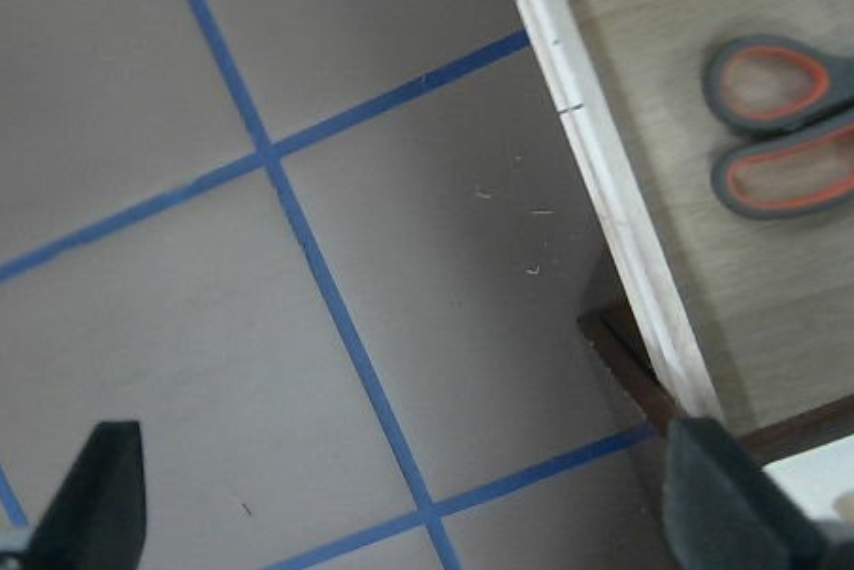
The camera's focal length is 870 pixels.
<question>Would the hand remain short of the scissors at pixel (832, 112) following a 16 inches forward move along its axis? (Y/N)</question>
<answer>N</answer>
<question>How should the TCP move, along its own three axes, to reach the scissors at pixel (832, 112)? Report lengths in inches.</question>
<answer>right 7.7 inches, up 2.7 inches, forward 8.3 inches</answer>
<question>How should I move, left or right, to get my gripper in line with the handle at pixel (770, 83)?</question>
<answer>right</answer>
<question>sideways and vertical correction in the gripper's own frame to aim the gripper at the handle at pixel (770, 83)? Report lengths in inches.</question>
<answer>right 6.7 inches, up 3.1 inches</answer>
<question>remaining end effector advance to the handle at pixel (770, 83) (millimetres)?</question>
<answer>211 millimetres</answer>
